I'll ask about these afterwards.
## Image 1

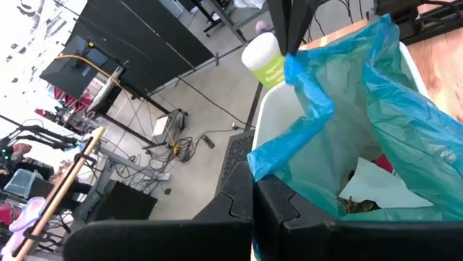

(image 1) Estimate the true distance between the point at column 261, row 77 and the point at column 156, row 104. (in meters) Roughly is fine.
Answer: about 2.8 m
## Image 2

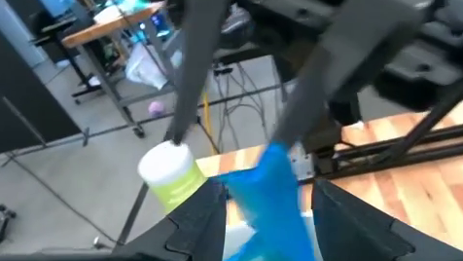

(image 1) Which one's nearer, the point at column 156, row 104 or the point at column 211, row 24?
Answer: the point at column 156, row 104
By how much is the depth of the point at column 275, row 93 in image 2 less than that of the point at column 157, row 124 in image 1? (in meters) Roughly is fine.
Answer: 0.6 m
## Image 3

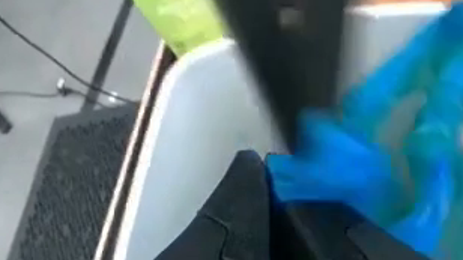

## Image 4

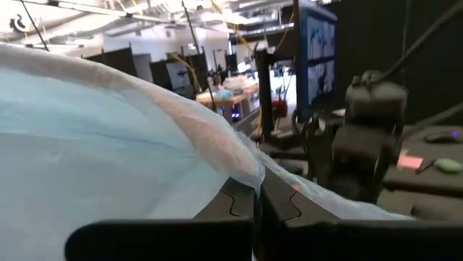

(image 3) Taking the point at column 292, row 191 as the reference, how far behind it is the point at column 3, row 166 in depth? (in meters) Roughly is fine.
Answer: about 1.9 m
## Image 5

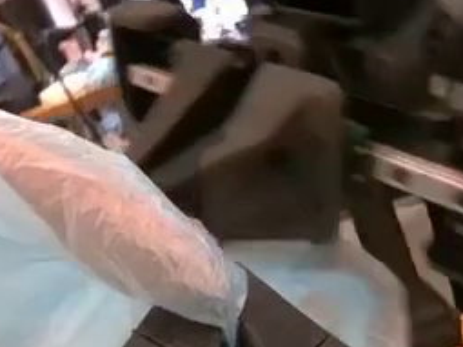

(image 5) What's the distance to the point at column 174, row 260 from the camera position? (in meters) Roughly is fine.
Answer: about 0.1 m
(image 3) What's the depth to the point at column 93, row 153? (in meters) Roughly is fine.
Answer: about 1.0 m
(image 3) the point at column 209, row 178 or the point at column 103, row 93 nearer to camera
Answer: the point at column 209, row 178
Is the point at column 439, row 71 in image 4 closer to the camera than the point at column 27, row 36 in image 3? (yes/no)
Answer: yes
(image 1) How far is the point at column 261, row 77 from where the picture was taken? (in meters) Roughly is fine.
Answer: about 0.7 m
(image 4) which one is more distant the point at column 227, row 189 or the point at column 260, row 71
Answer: the point at column 260, row 71
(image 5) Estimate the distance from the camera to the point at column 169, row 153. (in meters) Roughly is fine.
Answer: about 0.2 m
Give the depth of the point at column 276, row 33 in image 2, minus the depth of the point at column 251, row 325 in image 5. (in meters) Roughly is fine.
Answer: 0.1 m
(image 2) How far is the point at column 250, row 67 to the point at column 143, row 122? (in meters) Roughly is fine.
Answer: about 1.2 m
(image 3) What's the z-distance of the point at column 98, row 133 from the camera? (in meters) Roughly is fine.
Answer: about 1.0 m
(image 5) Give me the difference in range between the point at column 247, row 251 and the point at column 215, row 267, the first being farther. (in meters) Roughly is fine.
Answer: about 0.1 m
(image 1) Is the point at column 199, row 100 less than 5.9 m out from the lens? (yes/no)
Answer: yes
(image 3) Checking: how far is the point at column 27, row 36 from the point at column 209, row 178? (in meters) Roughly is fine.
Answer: about 2.5 m
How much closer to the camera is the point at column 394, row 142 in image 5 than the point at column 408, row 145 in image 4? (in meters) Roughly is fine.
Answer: 0.8 m
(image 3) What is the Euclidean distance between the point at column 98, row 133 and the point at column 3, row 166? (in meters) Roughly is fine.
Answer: about 1.2 m
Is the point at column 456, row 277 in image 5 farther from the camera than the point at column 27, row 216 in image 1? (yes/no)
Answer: no
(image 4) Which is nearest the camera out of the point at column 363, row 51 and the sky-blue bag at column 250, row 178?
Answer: the sky-blue bag at column 250, row 178
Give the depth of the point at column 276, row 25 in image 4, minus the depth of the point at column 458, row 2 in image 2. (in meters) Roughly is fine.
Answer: 4.5 m
